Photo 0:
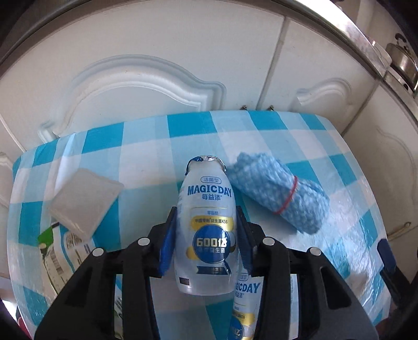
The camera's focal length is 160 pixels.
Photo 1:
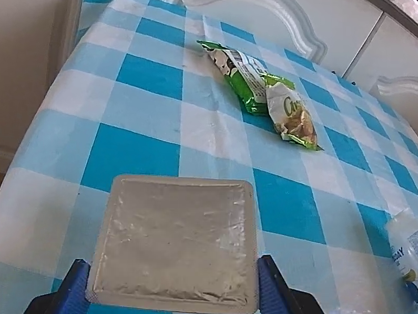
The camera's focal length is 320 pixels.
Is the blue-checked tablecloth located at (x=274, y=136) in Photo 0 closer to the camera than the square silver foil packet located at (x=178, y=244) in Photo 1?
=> Nope.
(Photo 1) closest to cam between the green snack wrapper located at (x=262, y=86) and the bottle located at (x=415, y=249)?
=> bottle
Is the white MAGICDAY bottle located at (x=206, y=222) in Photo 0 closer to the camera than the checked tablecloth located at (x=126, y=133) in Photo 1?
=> Yep.
